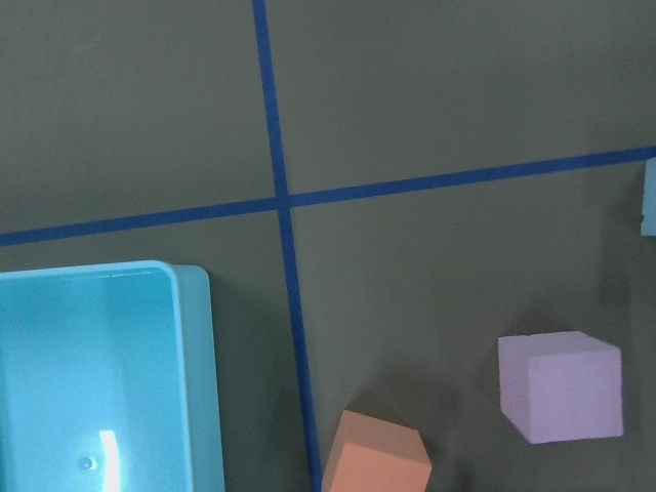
[request] Give me the depth of the turquoise bin at <193, 338>. Round it.
[reply] about 0.32 m
[request] I want to know how far the spot at pixel <327, 223> is from the camera. Round it.
[reply] about 0.38 m
[request] What is the depth value of the spot at pixel <248, 68>? Round it.
[reply] about 0.38 m
[request] From where the camera stands, is the spot at pixel <174, 200> or the spot at pixel <564, 351> closer?
[reply] the spot at pixel <564, 351>
